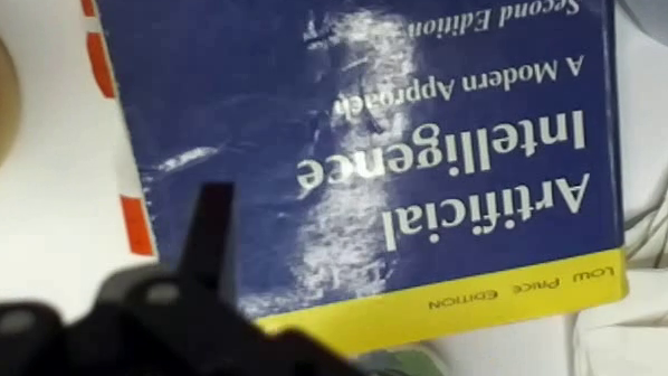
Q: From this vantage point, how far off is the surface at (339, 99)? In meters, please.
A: 0.303 m
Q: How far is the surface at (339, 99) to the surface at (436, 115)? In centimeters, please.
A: 3.8 cm
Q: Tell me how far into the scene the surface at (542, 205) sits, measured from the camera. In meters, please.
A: 0.328 m
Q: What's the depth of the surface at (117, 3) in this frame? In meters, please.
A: 0.280 m
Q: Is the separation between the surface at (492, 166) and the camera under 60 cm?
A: yes
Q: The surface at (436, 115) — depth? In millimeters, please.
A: 310 mm
